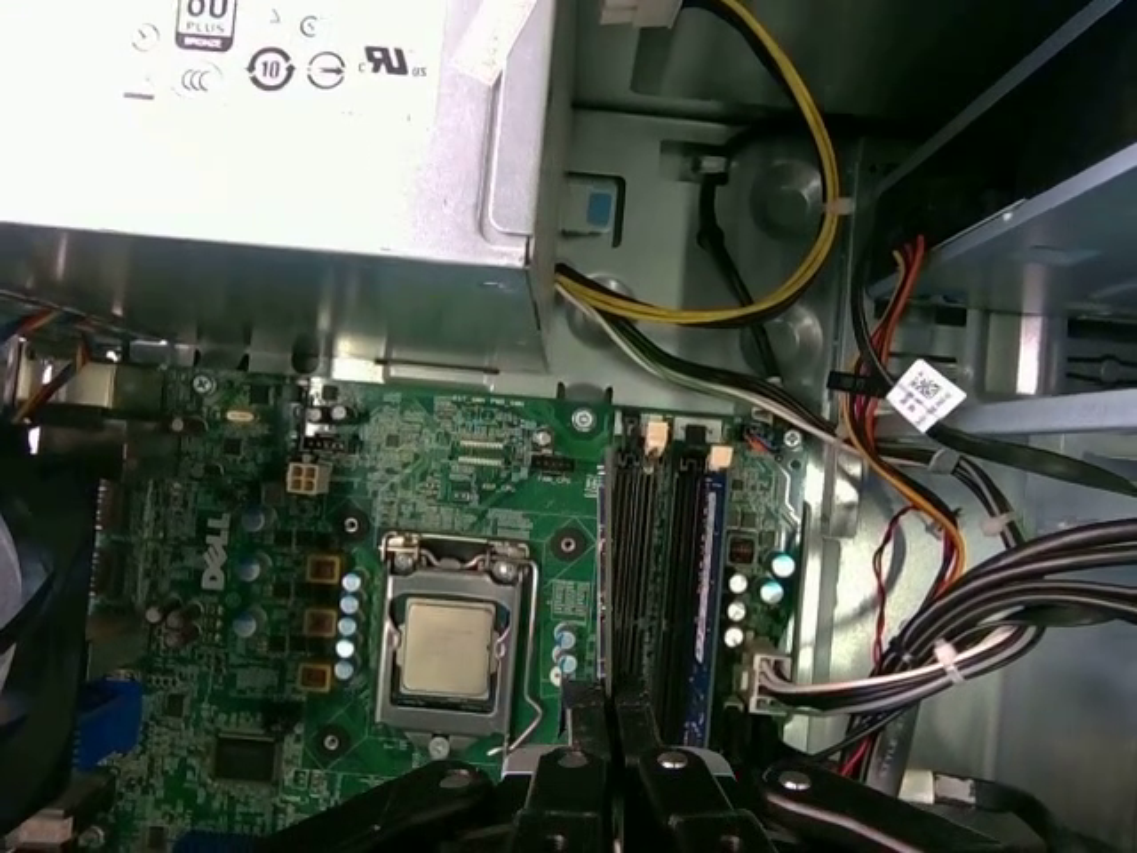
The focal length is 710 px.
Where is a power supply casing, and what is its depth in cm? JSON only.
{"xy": [281, 176], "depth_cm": 10.3}
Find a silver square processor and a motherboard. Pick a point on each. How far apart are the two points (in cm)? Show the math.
Silver square processor: pixel (448, 635), depth ≈ 23.5 cm
Motherboard: pixel (373, 573), depth ≈ 24.1 cm
Difference across the image ≈ 3.3 cm
Depth difference = 24.1 − 23.5 = 0.6 cm
Distance = √(difference across the image² + depth difference²) = √(3.3² + 0.6²) = 3.4 cm
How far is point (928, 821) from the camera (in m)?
0.090
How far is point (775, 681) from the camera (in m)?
0.212
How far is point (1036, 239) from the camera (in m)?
0.177
